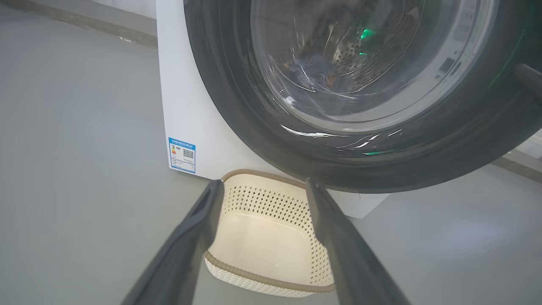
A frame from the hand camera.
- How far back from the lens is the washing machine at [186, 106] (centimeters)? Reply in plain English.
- The distance from the camera to the washing machine at [186, 106] is 41.9 centimeters.
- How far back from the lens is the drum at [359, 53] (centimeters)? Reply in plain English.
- The distance from the camera to the drum at [359, 53] is 35.0 centimeters.
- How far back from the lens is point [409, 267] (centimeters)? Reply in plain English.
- The distance from the camera to point [409, 267] is 54.6 centimeters.
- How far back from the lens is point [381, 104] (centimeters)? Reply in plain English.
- The distance from the camera to point [381, 104] is 38.9 centimeters.
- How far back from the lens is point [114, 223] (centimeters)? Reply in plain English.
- The distance from the camera to point [114, 223] is 43.6 centimeters.
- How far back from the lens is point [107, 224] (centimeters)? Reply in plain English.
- The distance from the camera to point [107, 224] is 42.9 centimeters.
